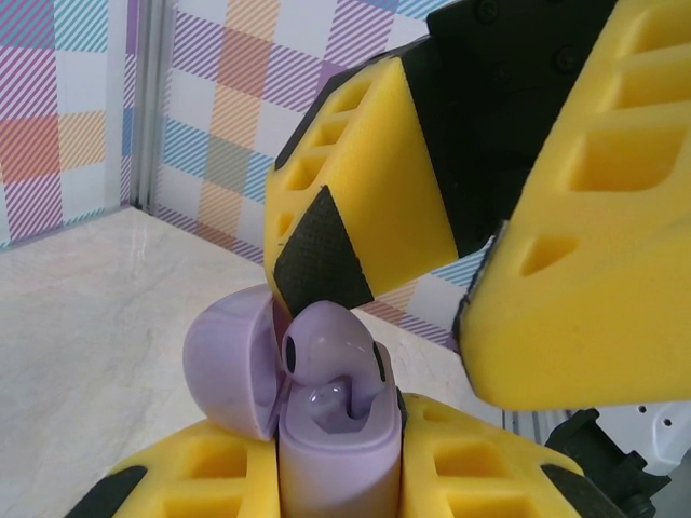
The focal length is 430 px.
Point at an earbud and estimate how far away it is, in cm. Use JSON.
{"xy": [329, 345], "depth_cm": 7.1}
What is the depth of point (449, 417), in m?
0.075
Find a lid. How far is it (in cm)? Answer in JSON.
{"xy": [235, 378], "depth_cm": 6.2}
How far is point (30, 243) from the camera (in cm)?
61.0
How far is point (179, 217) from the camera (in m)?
0.852
